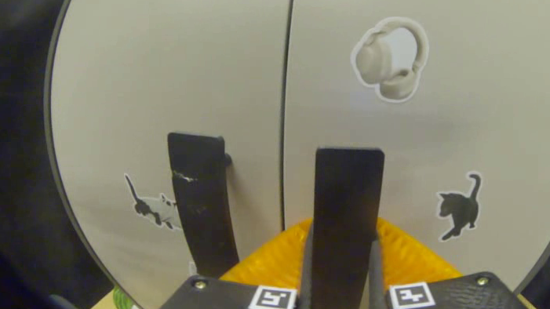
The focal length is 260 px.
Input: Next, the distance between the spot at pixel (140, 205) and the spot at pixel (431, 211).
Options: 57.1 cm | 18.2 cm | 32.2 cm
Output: 18.2 cm
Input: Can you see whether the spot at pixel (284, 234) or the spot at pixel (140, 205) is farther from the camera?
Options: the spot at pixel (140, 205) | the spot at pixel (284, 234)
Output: the spot at pixel (140, 205)
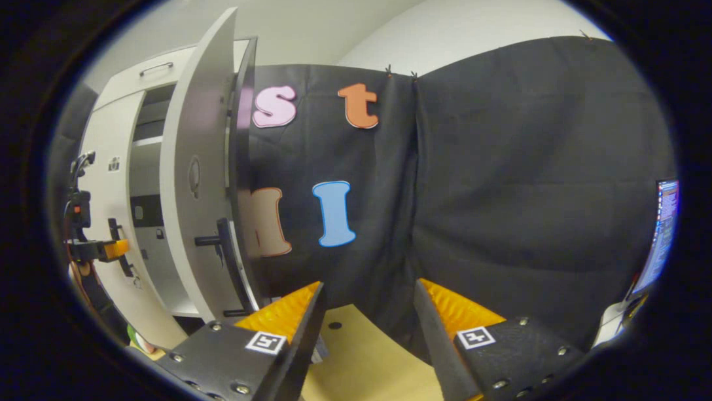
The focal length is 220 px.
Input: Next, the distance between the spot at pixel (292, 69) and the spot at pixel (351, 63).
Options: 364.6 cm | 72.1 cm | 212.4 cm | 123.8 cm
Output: 123.8 cm
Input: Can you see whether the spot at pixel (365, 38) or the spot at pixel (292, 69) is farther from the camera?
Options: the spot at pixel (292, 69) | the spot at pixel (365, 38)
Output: the spot at pixel (365, 38)
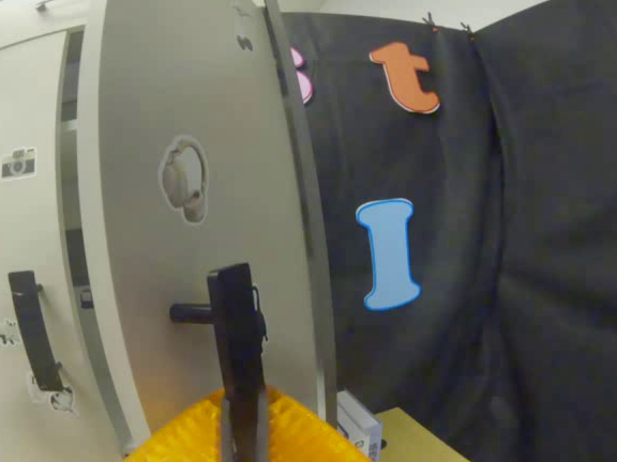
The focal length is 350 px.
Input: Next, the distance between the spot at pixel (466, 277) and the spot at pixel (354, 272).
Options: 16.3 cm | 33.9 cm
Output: 33.9 cm
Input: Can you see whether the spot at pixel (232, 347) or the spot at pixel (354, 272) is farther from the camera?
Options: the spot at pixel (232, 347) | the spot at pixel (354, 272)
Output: the spot at pixel (354, 272)
